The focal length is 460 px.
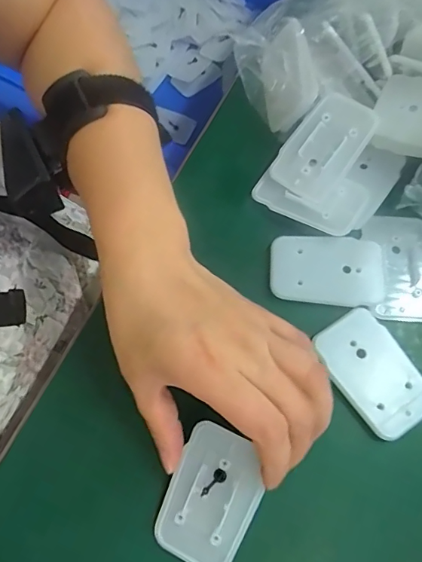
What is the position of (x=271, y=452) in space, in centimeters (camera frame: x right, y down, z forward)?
(2.7, 7.7, 21.2)

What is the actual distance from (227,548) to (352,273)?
0.551 feet

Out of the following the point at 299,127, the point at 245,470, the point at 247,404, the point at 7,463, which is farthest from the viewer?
the point at 7,463

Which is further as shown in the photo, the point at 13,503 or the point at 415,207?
the point at 13,503

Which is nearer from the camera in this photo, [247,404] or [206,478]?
[247,404]

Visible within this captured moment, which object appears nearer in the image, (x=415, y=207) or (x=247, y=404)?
(x=247, y=404)

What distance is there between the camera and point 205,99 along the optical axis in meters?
0.63

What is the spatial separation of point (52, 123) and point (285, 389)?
199 millimetres

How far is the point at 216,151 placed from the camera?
32.6 cm

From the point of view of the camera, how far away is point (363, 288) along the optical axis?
28.6cm

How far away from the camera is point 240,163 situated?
316mm

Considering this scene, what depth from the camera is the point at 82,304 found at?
15.14 inches

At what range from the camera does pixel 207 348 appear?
21.6cm

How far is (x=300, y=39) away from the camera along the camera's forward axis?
0.30m

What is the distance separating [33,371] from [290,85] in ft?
0.88

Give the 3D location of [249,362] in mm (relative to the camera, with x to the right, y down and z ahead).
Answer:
(18, 39, 222)

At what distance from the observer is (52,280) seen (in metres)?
0.36

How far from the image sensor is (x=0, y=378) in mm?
306

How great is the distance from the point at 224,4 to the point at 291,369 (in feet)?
1.89

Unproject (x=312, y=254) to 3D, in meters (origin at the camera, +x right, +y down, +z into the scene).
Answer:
(0.063, -0.017, 0.291)

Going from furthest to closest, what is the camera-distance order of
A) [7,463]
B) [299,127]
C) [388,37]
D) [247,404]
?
[7,463], [299,127], [388,37], [247,404]

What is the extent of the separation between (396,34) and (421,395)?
0.21 m

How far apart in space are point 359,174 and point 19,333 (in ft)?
0.84
